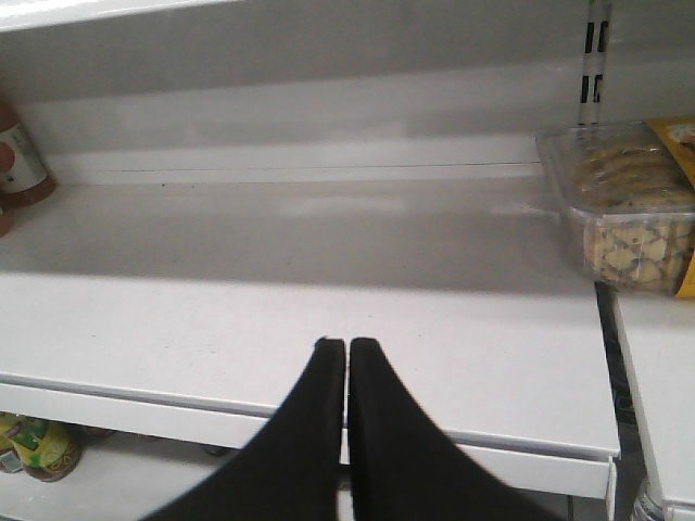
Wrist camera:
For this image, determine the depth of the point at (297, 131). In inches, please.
26 inches
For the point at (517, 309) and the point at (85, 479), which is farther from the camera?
The point at (85, 479)
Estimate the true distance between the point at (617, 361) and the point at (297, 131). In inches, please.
17 inches
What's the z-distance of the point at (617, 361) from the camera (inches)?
15 inches
